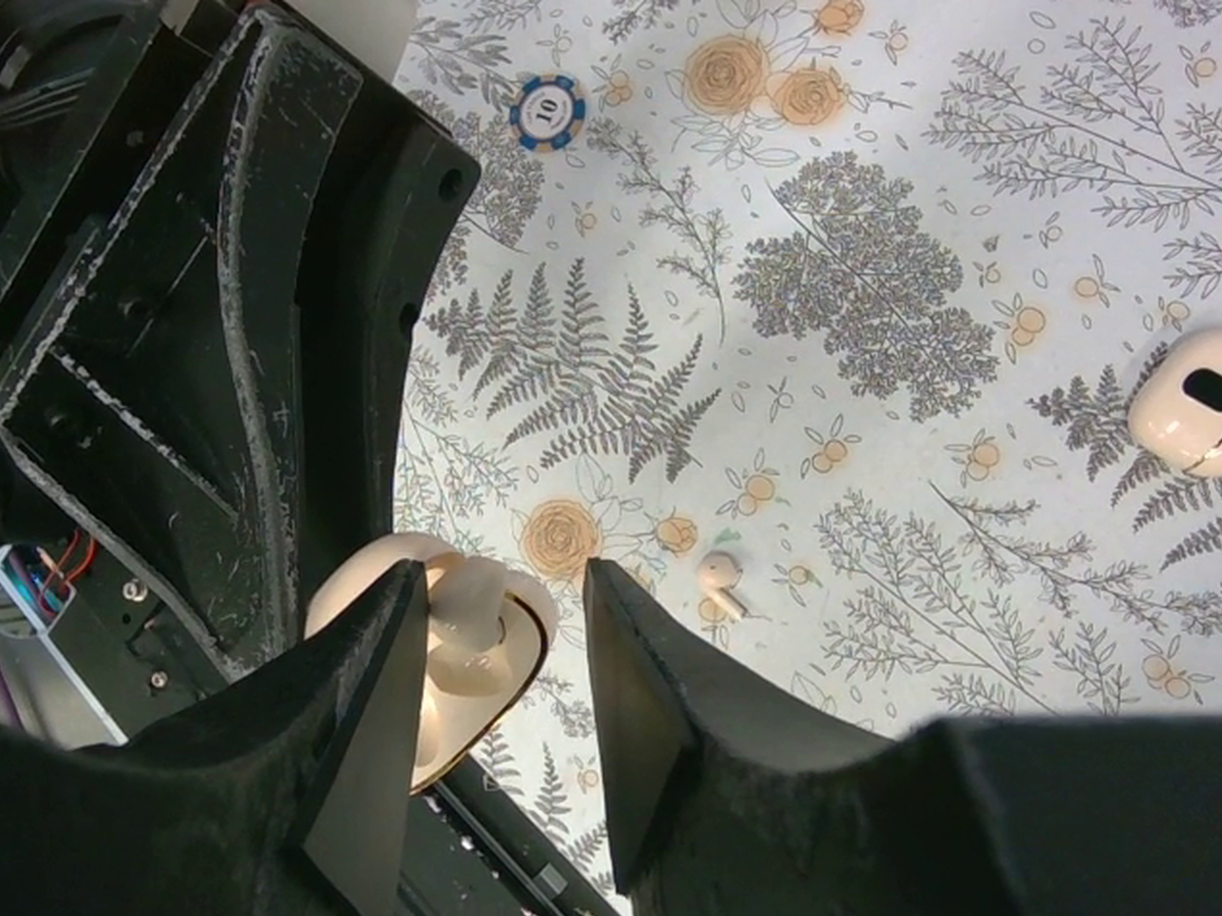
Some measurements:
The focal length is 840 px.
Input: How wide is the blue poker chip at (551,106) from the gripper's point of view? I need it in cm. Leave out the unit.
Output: 4.0
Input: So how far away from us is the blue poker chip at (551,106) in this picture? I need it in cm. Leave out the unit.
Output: 42.5
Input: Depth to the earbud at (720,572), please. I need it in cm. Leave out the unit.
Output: 38.5
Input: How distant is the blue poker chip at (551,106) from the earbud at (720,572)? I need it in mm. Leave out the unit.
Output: 249
